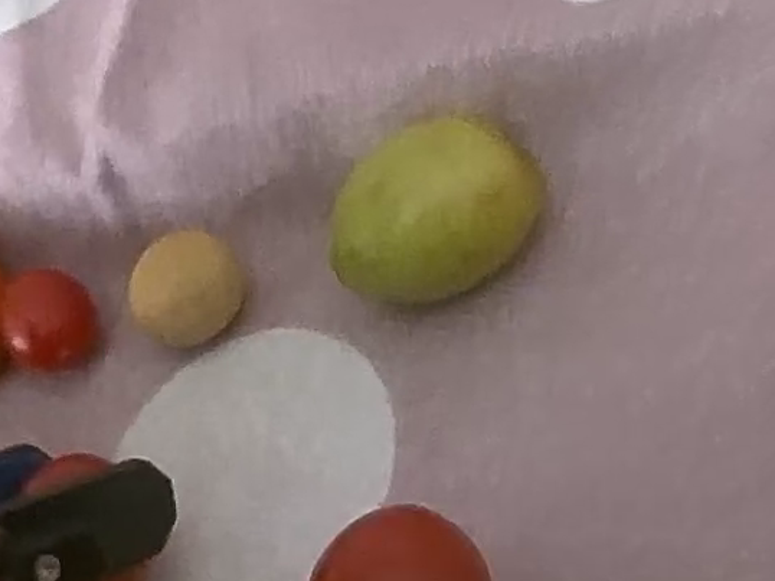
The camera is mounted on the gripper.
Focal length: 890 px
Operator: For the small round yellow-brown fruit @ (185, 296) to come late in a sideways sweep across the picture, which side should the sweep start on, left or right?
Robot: Right.
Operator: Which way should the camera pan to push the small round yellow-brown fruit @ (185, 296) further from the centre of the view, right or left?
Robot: Right.
